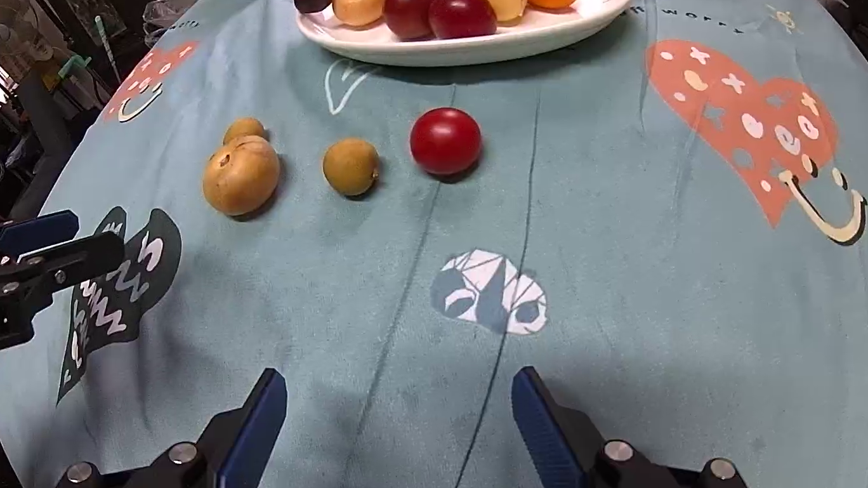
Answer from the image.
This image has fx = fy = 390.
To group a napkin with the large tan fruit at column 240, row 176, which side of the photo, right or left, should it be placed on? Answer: left
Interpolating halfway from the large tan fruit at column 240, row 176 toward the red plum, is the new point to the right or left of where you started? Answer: right
